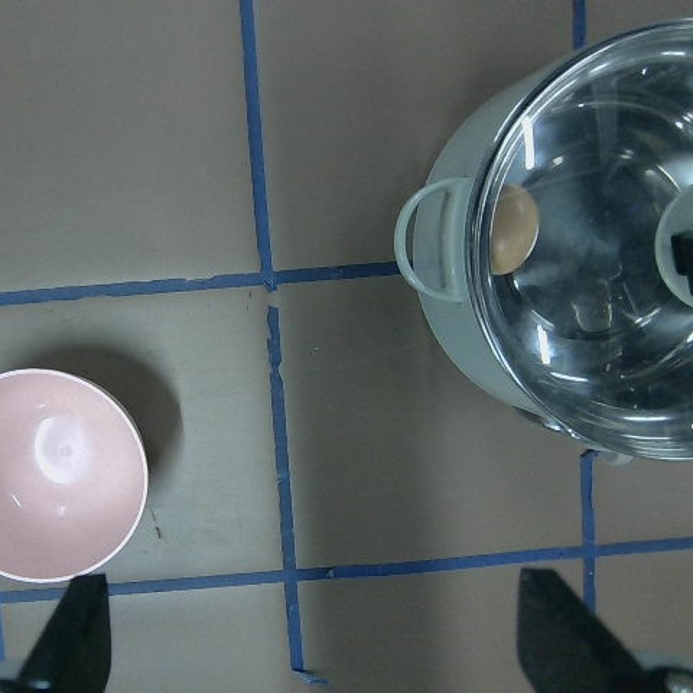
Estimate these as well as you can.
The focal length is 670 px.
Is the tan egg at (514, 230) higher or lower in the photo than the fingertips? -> higher
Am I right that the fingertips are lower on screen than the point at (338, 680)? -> no
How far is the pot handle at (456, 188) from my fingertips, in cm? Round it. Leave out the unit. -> 29
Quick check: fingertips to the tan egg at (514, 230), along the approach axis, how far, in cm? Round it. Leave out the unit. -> 29
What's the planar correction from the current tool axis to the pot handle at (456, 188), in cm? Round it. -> right by 10 and up by 12
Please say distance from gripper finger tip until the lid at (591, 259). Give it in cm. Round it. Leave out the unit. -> 41
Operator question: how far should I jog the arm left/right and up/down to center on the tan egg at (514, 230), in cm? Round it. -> right by 15 and up by 10
